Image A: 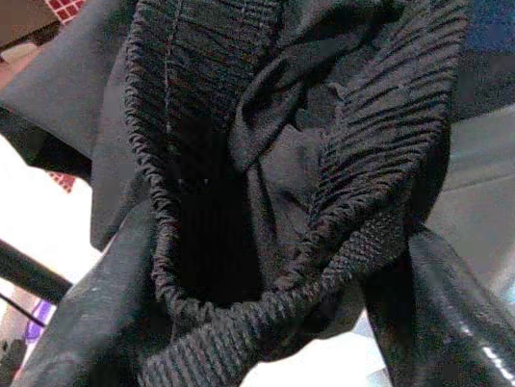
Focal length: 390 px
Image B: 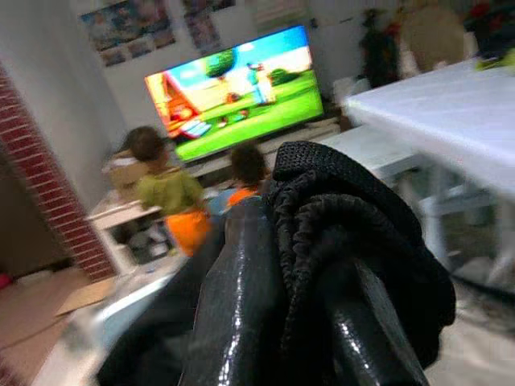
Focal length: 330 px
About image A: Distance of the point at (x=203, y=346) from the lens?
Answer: 2.2 inches
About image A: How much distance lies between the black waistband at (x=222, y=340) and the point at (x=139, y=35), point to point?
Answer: 2.8 inches
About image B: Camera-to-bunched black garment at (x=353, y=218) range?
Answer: 2.8 inches
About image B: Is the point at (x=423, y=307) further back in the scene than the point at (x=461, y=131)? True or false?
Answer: false
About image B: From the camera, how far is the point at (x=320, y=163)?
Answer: 3.0 inches
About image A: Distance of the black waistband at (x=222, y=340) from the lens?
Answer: 2.2 inches
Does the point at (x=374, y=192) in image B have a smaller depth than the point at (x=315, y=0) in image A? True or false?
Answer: true
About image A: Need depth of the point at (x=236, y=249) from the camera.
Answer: 3.5 inches
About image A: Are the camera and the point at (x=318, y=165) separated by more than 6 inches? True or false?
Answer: false
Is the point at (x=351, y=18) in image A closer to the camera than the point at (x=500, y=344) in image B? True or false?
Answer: true
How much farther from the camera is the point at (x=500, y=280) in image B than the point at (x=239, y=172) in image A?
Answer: 35.8 inches
